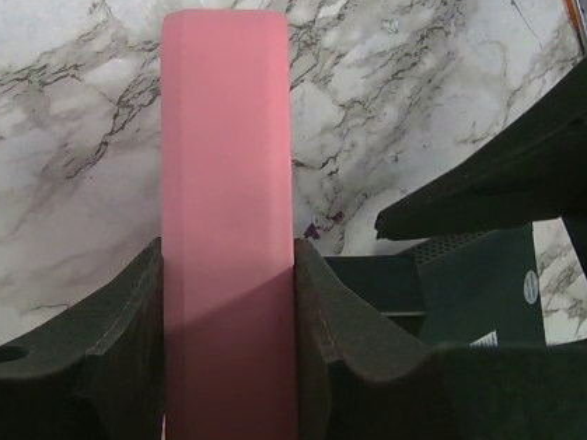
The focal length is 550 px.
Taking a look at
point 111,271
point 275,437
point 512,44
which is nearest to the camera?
point 275,437

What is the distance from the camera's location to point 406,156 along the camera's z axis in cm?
30.1

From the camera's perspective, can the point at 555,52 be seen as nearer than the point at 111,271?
No

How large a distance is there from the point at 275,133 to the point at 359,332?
5.7cm

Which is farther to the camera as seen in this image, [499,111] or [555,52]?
[555,52]

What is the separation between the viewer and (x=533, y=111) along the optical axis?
0.191 m

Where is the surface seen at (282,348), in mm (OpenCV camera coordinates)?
(-3, 28, 123)

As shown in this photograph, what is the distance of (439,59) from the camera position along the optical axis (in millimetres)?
305

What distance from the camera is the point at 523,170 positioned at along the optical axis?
0.196 m

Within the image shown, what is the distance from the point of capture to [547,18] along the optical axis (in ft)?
1.149

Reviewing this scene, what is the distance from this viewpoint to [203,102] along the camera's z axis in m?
0.125

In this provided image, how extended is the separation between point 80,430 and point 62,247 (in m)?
0.159

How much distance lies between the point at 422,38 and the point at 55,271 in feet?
0.721

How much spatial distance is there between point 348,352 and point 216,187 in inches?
2.30

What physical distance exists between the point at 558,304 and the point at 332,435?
364 mm

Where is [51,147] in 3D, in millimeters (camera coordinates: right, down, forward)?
(-94, -28, 205)

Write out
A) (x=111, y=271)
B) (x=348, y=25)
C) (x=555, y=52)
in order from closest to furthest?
(x=111, y=271) < (x=348, y=25) < (x=555, y=52)

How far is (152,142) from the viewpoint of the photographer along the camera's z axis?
0.741 feet

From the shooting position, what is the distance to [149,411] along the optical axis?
11.0 centimetres

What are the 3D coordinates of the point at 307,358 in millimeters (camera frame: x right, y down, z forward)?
(2, 24, 98)

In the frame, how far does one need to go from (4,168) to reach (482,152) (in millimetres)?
176

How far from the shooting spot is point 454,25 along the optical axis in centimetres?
30.9

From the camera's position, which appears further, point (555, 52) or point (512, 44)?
point (555, 52)
